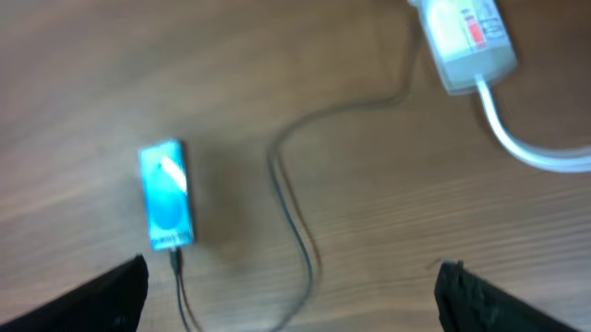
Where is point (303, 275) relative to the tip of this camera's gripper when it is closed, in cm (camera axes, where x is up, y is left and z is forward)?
(-9.2, -1.3, 25.0)

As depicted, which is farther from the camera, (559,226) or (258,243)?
(258,243)

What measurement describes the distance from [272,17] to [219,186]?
0.241m

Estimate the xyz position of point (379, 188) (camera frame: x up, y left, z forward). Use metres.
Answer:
(-0.026, -0.097, 0.333)

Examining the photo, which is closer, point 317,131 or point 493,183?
point 493,183

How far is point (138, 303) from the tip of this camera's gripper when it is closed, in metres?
0.047

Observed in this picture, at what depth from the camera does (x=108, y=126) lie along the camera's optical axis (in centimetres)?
47.3

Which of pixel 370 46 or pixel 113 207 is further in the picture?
pixel 113 207

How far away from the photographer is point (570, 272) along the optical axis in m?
0.271

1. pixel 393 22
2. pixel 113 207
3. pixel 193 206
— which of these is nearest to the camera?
pixel 393 22

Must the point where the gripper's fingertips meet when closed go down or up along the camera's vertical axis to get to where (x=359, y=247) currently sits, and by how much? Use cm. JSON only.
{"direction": "down", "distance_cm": 5.6}

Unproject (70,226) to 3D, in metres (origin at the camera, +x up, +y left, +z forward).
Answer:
(-0.096, 0.348, 0.466)

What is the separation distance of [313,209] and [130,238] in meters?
0.272

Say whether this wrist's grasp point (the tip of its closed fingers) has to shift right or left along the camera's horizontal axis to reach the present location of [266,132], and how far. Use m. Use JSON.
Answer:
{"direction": "left", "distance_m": 0.033}

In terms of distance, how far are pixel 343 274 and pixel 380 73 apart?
0.235 metres

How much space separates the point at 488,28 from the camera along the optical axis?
0.301m

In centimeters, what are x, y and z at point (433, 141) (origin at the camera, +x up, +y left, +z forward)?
(2.6, -15.3, 32.3)

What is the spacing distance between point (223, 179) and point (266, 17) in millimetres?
231

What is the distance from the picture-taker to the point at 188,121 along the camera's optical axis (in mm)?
426

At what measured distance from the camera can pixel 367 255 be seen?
12.86 inches

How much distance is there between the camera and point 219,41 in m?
0.431

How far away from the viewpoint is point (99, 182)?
0.462m

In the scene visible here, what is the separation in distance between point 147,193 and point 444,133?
389 mm

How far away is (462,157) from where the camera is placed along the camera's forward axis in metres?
0.312

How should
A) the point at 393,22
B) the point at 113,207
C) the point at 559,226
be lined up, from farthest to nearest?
the point at 113,207 → the point at 393,22 → the point at 559,226

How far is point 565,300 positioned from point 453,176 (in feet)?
0.467

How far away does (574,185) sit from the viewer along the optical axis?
27.9 cm
